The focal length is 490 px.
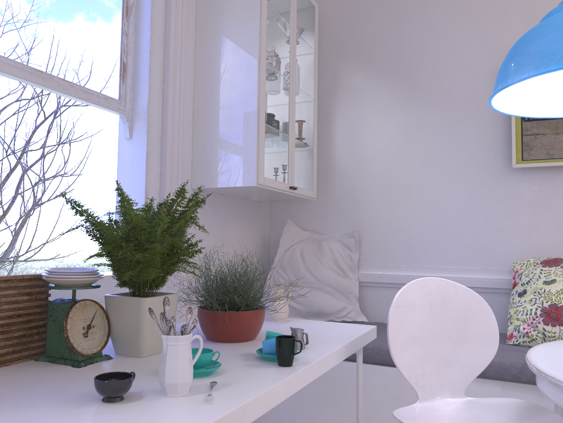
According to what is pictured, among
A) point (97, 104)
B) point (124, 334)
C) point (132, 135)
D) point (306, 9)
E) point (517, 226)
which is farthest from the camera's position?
point (306, 9)

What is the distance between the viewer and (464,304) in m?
1.70

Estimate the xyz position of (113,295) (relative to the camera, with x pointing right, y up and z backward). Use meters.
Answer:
(-0.49, -0.24, -1.42)

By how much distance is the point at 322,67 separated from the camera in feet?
10.9

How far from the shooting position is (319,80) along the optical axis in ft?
10.9

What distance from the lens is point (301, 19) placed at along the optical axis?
2.95 meters

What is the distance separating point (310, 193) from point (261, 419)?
4.38 ft

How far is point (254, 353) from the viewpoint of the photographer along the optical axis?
1480mm

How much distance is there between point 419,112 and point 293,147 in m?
0.86

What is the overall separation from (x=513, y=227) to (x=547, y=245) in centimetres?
20

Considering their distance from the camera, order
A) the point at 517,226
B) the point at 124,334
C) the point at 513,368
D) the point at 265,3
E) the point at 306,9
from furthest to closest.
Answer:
the point at 306,9 > the point at 517,226 > the point at 265,3 > the point at 513,368 > the point at 124,334

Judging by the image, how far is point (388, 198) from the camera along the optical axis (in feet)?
10.1

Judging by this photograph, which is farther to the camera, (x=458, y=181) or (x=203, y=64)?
(x=458, y=181)

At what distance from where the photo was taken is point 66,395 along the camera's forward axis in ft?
3.45

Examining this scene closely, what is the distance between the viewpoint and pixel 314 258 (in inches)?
122

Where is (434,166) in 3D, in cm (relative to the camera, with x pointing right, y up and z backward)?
(93, 27, -297)

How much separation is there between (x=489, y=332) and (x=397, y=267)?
52.8 inches

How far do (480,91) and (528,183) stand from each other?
0.61 meters

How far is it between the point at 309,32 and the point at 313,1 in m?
0.23

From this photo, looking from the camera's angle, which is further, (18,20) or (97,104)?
(97,104)

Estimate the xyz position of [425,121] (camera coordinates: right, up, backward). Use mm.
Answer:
(892, 556, -3013)

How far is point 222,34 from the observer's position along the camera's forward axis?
256 cm

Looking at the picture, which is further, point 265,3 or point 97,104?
point 265,3
